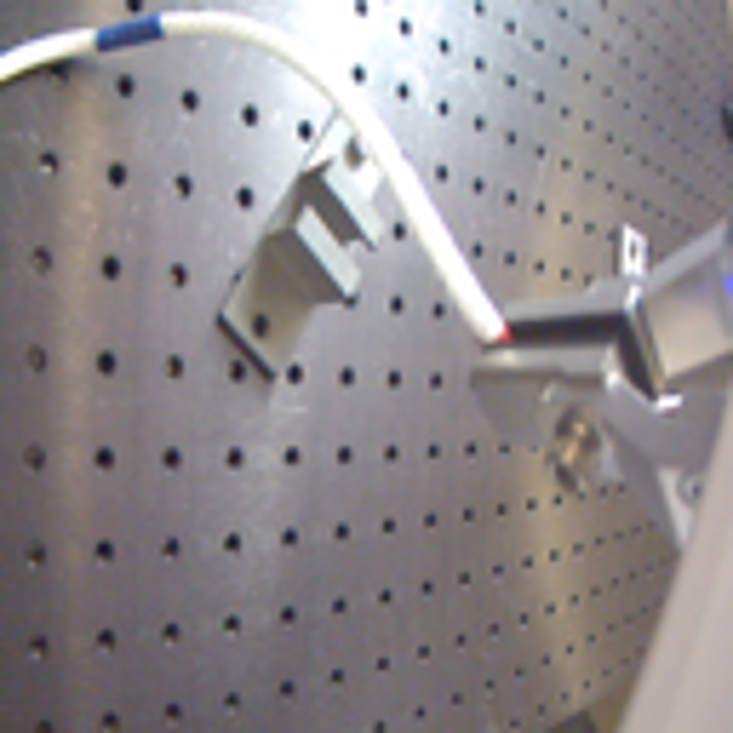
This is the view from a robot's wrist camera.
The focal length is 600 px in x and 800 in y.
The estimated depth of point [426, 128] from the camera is 27 centimeters.
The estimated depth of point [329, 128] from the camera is 23 centimeters.
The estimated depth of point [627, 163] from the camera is 37 centimeters.
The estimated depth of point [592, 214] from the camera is 35 centimeters.
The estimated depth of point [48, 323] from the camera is 18 centimeters.
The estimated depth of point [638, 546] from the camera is 40 centimeters.
